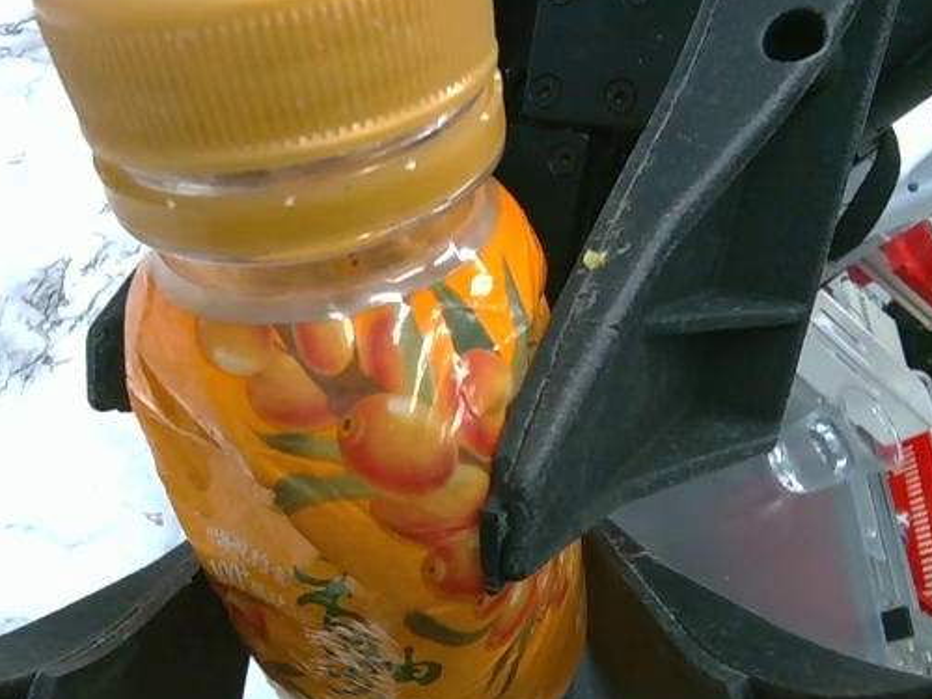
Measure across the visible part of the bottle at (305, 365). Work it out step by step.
Real size ≈ 5.0 cm
Opposite edges: (133, 399), (546, 318)
Size in pixels = √((546 − 133)² + (399 − 318)²) = 421 px
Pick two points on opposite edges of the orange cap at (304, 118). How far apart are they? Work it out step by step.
Real size ≈ 3.9 cm
Opposite edges: (79, 118), (502, 118)
Size in pixels = 502 − 79 = 423 px
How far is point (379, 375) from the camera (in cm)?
7.1
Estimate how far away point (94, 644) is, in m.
0.081
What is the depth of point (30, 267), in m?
0.376
